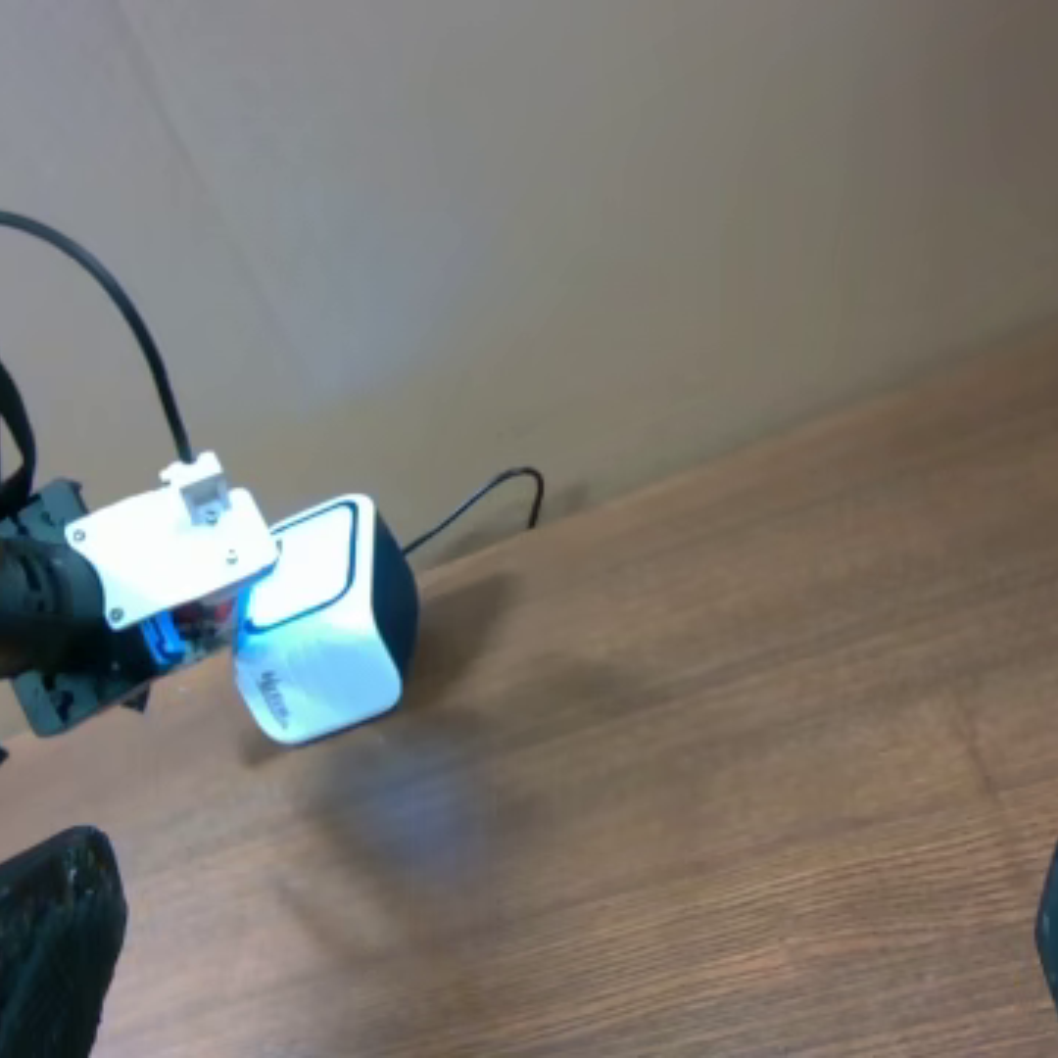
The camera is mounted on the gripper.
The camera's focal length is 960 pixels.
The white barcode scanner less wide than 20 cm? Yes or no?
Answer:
yes
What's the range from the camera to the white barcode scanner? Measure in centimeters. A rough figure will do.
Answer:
51 cm
